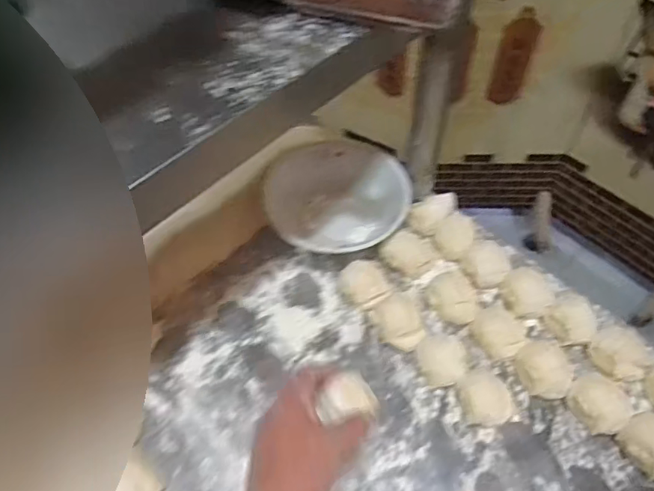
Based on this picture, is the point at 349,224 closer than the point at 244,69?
No

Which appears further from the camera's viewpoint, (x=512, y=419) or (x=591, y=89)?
(x=591, y=89)

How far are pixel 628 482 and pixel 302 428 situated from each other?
0.33 m

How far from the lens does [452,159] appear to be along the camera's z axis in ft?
4.46

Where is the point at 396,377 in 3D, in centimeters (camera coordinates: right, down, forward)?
(7.4, 13.9, 56.2)

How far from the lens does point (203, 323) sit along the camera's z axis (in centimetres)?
59.0

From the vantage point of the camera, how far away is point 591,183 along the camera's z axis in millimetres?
1313

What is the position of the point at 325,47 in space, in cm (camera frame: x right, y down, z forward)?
(-0.1, -13.8, 37.2)

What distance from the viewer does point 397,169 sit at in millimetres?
632

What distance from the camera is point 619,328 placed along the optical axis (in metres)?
0.55

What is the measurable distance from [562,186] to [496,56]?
1.607 ft

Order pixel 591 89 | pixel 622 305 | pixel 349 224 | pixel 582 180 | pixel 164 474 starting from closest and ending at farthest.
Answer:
pixel 164 474 → pixel 349 224 → pixel 591 89 → pixel 582 180 → pixel 622 305

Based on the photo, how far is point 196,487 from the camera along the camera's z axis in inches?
19.37

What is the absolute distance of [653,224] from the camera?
1284 millimetres

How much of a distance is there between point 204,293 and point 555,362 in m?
0.38

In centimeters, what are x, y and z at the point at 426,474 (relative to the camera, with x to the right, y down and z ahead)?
(9.3, 21.3, 49.7)

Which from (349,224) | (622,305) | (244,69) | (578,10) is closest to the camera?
(244,69)

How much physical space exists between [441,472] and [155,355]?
0.31 meters

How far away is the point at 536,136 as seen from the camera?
4.247 feet

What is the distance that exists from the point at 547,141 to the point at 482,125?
0.526ft

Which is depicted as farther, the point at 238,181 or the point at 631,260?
the point at 631,260

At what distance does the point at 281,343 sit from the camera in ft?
1.88

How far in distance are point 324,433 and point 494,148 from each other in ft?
3.78
